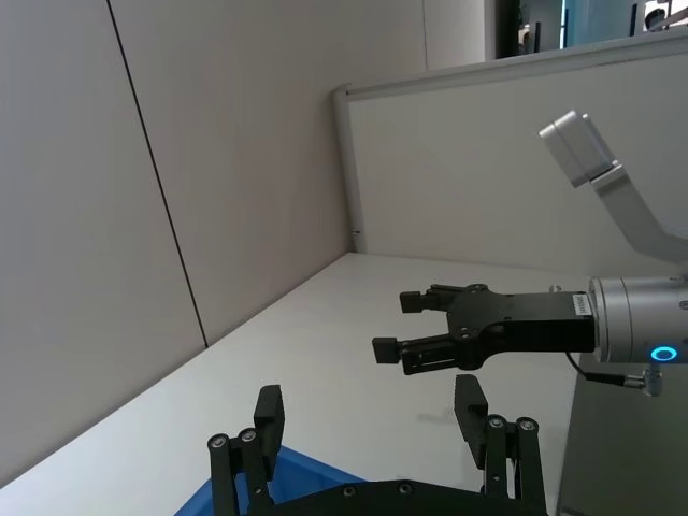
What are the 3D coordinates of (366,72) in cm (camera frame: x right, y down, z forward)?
(4.6, -40.5, 95.5)

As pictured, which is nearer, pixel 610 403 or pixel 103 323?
pixel 103 323

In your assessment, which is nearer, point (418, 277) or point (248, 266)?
point (248, 266)

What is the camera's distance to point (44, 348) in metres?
0.454

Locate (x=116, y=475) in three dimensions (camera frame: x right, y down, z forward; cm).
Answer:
(-23.2, 22.7, 42.5)

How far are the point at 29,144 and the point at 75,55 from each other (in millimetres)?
115

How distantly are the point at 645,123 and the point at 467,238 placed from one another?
0.327 m

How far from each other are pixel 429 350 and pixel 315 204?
0.596m

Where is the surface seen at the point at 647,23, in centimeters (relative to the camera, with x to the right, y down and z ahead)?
(128.1, -97.0, 178.2)

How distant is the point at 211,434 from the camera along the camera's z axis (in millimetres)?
469

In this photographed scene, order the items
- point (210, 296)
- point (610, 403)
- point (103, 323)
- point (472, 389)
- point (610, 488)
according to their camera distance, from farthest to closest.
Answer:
point (610, 488) → point (610, 403) → point (210, 296) → point (103, 323) → point (472, 389)

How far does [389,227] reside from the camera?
877 mm

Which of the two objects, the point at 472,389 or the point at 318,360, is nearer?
the point at 472,389

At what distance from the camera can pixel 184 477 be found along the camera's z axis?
1.362 feet

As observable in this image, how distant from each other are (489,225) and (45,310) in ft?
2.232

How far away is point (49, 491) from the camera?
0.414m

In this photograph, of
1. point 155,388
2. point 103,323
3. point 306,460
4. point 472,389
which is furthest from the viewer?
point 155,388

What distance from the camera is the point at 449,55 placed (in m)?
1.349

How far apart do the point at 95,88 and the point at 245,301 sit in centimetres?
37.6

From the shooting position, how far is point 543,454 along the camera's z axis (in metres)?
0.391

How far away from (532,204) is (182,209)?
22.33 inches

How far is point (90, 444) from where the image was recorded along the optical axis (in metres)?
0.469

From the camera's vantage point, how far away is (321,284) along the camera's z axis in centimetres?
82.2
